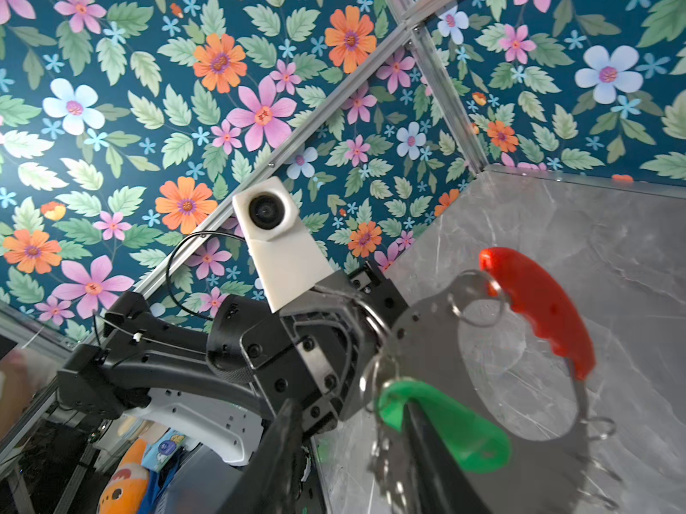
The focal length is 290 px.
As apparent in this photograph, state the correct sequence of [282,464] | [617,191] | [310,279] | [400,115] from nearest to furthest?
[282,464] < [310,279] < [617,191] < [400,115]

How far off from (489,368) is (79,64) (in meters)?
0.869

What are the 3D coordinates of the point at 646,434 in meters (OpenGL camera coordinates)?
(0.324, -0.178, -0.305)

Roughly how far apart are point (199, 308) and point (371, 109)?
0.636m

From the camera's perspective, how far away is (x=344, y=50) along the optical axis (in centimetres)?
64.0

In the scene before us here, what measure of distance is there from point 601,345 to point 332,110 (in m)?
0.615

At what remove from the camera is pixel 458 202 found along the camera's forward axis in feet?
2.486

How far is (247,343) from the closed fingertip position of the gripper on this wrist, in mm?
88

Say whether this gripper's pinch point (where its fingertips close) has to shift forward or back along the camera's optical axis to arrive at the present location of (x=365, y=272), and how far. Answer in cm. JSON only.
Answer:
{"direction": "forward", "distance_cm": 11.3}

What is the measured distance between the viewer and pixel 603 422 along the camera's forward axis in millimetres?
331

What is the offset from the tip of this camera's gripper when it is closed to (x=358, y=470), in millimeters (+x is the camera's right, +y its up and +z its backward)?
(25, -287, -398)

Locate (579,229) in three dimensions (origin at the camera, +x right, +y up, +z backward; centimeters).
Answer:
(41.2, 4.5, -49.2)

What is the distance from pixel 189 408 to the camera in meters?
0.413

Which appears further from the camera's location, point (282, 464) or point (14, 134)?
point (14, 134)

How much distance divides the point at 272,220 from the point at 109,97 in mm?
608

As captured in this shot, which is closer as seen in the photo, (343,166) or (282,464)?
(282,464)

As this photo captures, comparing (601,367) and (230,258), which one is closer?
(601,367)

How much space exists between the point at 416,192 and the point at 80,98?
762 millimetres

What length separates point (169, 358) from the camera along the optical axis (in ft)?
0.973

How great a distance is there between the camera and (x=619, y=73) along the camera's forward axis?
405 millimetres

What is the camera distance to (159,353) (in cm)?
29.9

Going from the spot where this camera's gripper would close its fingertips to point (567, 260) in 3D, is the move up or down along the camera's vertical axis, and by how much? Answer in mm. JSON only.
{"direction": "up", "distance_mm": 43}

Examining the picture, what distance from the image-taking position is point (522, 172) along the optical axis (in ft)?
2.217

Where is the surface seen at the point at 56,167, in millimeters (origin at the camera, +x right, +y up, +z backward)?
(-555, 163, -568)

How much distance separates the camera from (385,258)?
85.3 cm

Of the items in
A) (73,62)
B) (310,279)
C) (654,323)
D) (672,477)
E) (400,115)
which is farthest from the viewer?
(400,115)

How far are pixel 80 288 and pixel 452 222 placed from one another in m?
0.866
